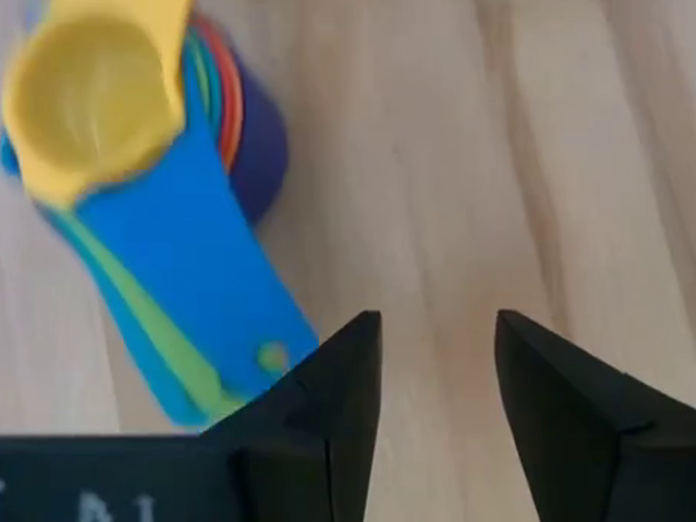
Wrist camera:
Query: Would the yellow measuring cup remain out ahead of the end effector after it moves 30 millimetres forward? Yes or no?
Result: Yes
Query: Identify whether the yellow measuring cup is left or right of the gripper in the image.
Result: Left
